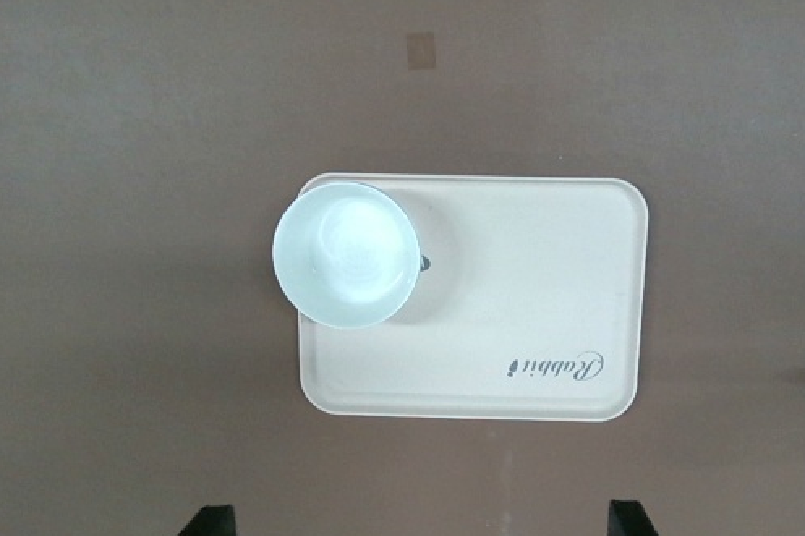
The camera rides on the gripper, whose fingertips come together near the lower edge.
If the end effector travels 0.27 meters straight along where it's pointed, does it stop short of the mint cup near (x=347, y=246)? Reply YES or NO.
YES
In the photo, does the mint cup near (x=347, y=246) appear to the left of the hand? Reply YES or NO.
YES
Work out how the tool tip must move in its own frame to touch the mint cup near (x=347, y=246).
0.092 meters left, 0.055 meters up and 0.387 meters forward
